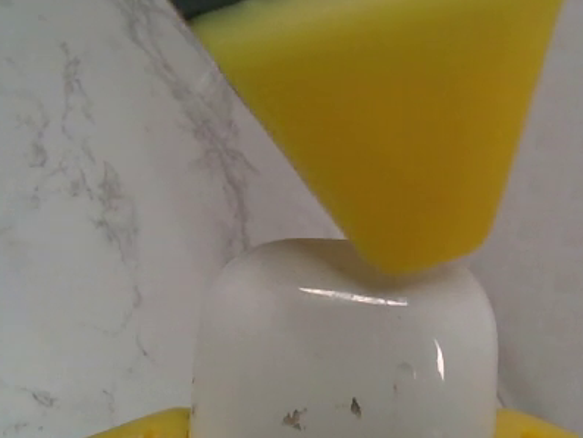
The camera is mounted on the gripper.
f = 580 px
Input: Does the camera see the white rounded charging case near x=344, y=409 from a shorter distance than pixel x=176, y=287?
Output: yes
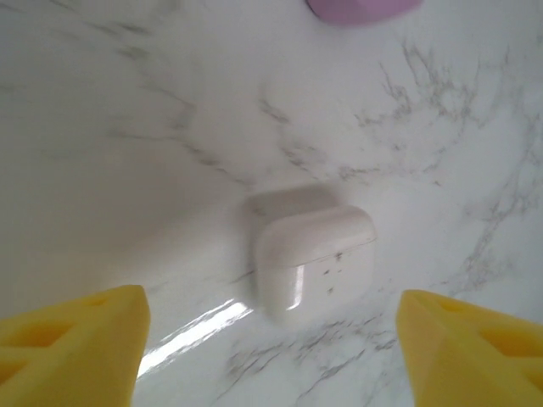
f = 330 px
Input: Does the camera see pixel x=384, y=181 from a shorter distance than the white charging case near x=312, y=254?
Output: no
